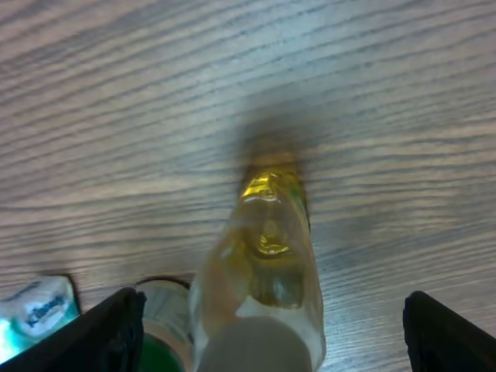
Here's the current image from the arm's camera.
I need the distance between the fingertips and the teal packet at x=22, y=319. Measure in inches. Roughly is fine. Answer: About 7 in.
